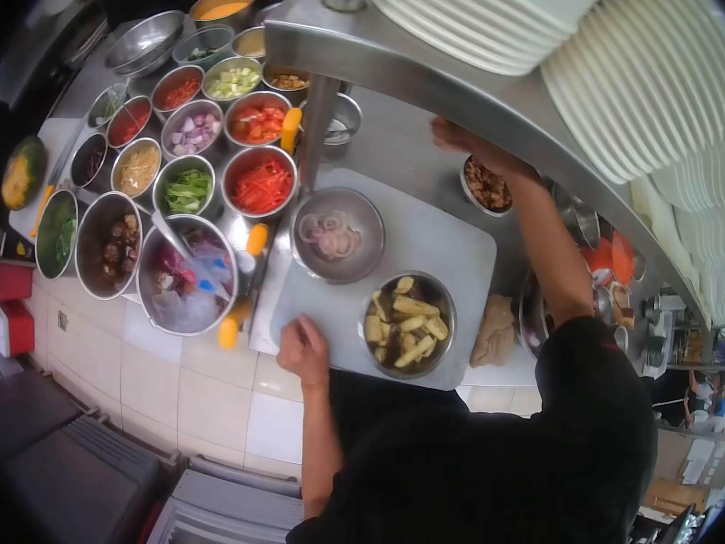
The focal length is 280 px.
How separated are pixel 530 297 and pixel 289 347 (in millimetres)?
480

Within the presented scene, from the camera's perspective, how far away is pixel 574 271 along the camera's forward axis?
28.1 centimetres

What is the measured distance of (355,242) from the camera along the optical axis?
485mm

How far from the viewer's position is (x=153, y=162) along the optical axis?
1.231ft

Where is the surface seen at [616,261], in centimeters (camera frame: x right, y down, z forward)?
(66.7, -1.9, 50.6)

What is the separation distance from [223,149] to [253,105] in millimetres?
104

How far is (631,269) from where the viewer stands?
532mm

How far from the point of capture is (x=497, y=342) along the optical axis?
507 mm

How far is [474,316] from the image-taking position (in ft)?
1.77

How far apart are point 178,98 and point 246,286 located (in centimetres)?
43.6

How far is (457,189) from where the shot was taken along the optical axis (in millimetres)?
587

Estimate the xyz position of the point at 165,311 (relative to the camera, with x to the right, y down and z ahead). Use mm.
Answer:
(-299, 63, 341)

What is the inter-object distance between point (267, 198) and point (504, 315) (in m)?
0.51

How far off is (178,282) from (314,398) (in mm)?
296

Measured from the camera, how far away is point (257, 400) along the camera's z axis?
1201 millimetres

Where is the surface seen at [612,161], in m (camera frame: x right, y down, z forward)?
(0.183, -0.079, 0.130)

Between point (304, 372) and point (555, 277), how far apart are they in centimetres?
39.9

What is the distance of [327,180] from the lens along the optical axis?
0.50 metres
